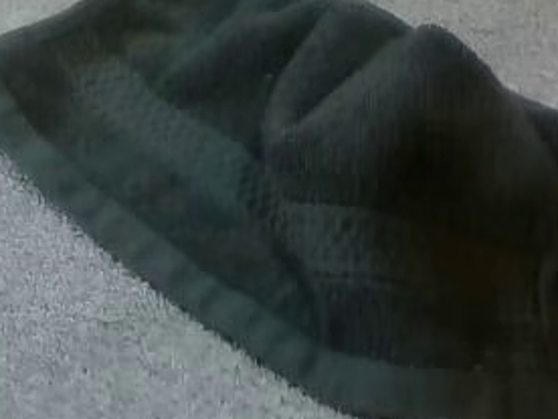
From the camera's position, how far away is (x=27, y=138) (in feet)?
1.642

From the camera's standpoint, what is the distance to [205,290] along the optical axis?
18.07 inches

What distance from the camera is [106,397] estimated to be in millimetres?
433

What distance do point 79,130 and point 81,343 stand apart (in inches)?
3.94

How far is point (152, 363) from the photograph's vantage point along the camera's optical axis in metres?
0.442

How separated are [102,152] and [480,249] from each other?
0.156 metres

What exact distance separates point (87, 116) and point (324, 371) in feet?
0.498

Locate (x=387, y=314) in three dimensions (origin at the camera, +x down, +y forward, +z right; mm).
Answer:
(39, 449, 40)

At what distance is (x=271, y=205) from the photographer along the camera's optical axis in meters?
0.483

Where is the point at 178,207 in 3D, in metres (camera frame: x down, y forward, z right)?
(-0.001, 0.482, -0.039)

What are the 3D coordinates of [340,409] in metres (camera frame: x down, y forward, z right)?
(0.071, 0.434, 0.022)

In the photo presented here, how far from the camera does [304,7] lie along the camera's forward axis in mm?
516

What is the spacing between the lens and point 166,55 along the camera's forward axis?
53.1 cm

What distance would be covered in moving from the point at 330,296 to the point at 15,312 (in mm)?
116

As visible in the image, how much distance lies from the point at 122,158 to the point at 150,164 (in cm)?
1.2

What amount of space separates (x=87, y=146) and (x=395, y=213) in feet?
0.432

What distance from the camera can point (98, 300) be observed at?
0.457 m

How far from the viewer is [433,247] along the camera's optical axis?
1.483 feet
